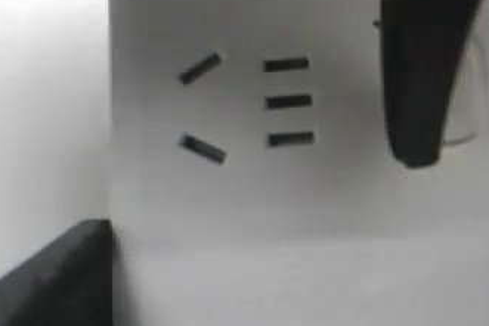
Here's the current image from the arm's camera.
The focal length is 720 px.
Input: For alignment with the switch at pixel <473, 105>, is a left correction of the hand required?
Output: no
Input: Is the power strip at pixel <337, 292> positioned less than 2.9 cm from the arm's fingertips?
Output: yes
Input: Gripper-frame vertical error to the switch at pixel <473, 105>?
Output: up by 3.3 cm
